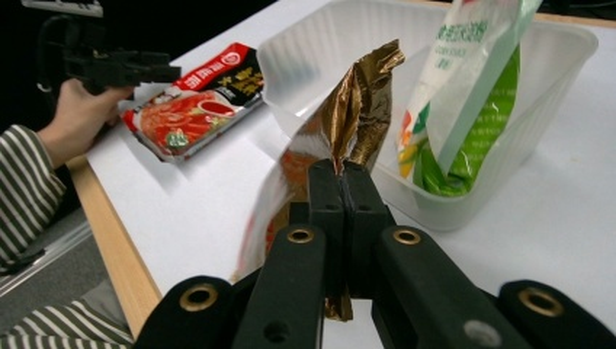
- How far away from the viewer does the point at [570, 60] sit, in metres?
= 0.208
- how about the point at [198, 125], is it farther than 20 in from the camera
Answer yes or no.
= No
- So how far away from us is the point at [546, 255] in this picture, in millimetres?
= 202
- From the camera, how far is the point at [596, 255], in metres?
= 0.195
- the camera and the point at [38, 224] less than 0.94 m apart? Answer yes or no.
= Yes
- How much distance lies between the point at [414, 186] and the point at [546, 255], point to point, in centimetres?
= 9.7
